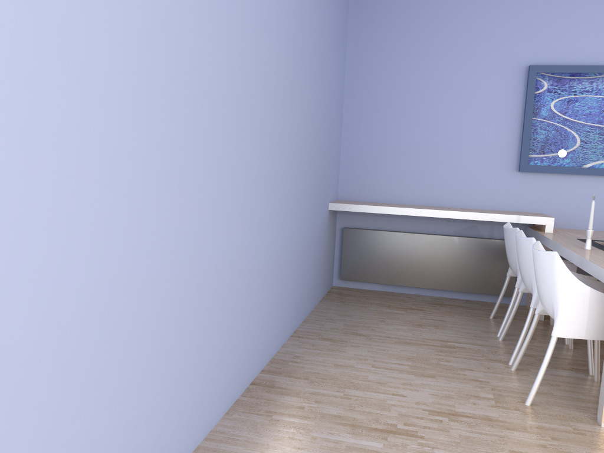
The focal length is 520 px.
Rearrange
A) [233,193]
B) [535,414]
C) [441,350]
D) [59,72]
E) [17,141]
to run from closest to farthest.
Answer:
[17,141] → [59,72] → [233,193] → [535,414] → [441,350]

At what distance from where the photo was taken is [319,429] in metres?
2.31

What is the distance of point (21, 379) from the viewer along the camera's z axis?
1.14 meters

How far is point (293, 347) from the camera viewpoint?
11.0 feet

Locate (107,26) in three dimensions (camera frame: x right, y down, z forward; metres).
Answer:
(-0.50, -0.51, 1.34)

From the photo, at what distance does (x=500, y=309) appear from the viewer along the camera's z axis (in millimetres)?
4537

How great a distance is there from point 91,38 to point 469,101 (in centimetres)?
397

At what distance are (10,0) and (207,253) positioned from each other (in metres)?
1.20

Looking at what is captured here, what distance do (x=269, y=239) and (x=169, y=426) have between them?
4.11 ft

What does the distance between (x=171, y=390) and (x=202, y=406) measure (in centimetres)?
32

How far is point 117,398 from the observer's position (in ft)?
4.98

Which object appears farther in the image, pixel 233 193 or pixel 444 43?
pixel 444 43

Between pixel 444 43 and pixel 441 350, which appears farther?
pixel 444 43

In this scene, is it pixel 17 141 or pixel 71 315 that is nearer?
pixel 17 141

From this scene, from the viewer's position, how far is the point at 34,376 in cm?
118

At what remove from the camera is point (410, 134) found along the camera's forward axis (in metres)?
4.80

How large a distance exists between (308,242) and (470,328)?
139 centimetres

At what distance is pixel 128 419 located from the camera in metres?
1.59

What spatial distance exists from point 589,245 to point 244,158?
228cm

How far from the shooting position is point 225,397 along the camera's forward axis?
2.40m

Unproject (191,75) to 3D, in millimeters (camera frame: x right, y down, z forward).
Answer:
(-385, -527, 1821)

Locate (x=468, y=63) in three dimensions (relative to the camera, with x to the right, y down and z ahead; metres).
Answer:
(1.47, -1.44, 4.62)

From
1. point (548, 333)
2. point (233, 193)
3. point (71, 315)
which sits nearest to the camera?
point (71, 315)
